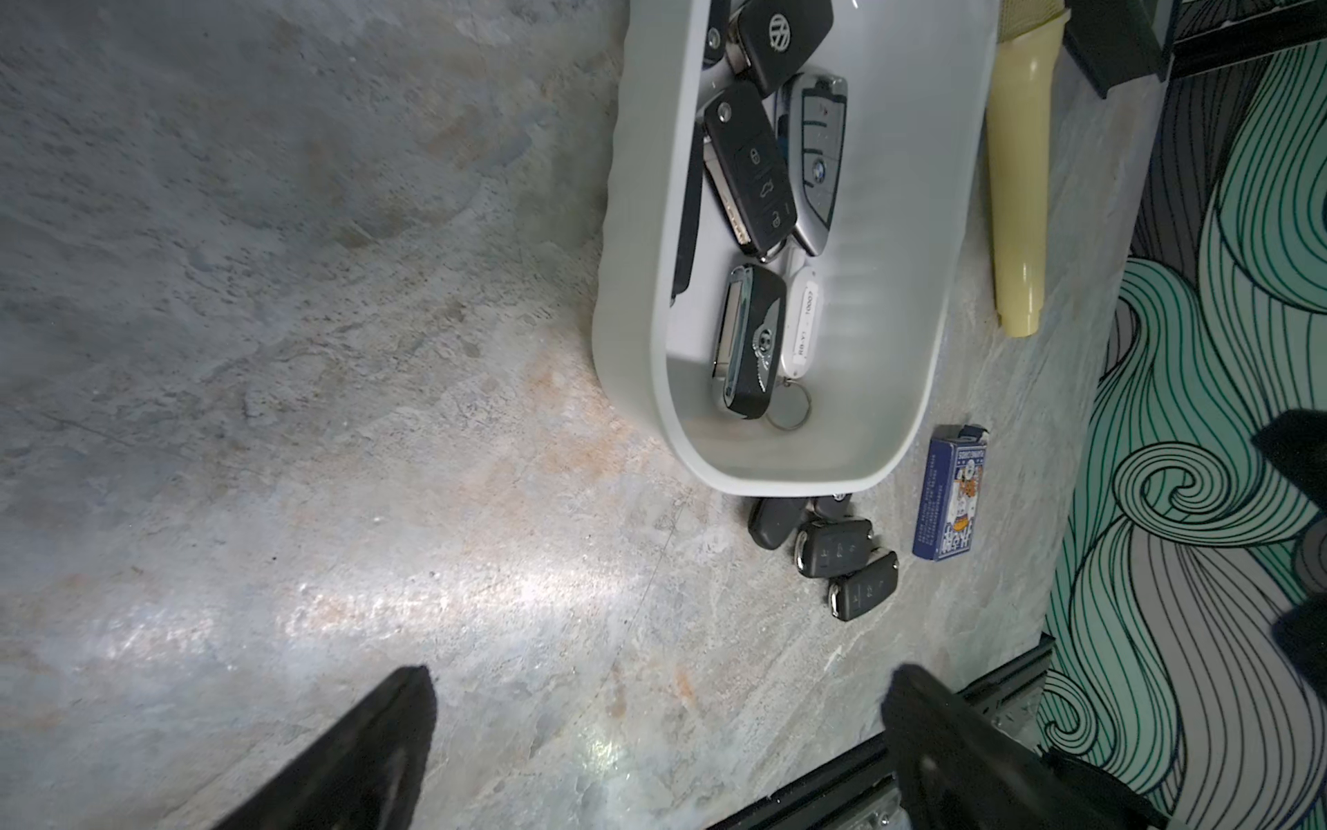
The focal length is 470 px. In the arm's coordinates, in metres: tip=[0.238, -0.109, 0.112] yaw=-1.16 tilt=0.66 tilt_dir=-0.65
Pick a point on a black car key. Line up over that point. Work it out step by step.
Black car key: at (859, 592)
Spot straight below the gripper: (505, 520)
Offset right in the image ≈ 0.226 m
Offset up in the image ≈ -0.091 m
Image right, in the arm's axes = (cos(yaw), sin(yaw)) = (cos(-1.16), sin(-1.16)) = (0.399, -0.917)
Image up, in the arm's axes = (-sin(yaw), cos(yaw)) = (0.917, 0.399)
Move = offset right × image right + offset up × image up = 0.226 × (0.399, -0.917) + (-0.091) × (0.917, 0.399) = (0.007, -0.244) m
Goal = tip + move = (0.238, -0.109) + (0.007, -0.244) = (0.245, -0.353) m
Length of the move = √(0.007² + (-0.244)²) = 0.244 m
Lined up before moving (within 0.02 m)? 0.244 ≥ 0.02, so no
